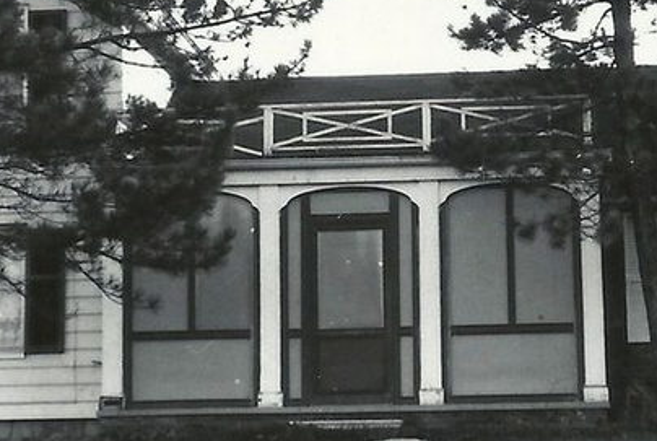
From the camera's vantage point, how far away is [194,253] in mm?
15566

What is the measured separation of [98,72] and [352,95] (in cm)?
658

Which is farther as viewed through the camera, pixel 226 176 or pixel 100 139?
pixel 226 176

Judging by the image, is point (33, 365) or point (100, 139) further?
point (33, 365)

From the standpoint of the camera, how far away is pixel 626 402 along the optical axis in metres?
17.9

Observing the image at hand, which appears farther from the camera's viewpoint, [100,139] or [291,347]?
[291,347]

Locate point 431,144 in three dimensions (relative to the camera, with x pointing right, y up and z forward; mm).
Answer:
(1237, 915, 16833)

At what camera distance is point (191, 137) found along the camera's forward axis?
51.0ft

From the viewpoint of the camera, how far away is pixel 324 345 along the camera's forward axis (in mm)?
17642

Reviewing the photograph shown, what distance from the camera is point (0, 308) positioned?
716 inches

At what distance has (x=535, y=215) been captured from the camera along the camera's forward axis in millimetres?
17360

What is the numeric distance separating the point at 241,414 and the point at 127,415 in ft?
4.54

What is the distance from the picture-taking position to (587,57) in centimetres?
1692

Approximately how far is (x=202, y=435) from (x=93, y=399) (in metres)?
2.17

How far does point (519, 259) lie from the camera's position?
57.1 feet

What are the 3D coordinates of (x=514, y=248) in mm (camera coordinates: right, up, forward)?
(2309, -343, 17381)

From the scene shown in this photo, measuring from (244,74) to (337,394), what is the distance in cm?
434

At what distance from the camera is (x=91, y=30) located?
16.3m

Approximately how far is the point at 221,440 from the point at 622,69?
6.25 m

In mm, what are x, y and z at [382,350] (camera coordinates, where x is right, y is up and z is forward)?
(680, -1623, 17539)

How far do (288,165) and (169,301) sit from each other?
7.75 feet
